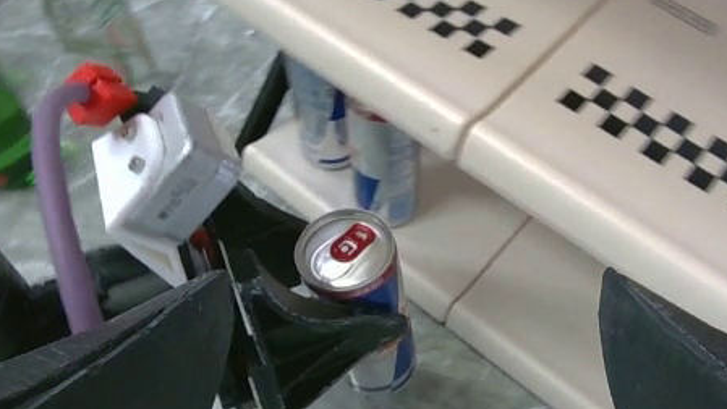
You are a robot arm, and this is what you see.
What is the depth value of the silver can seen at (384, 154) in centimetres? Tell me briefly. About 44.3 centimetres.
The silver can seen at (384, 154) right of the gripper? Write 1 for yes and 0 for no. 0
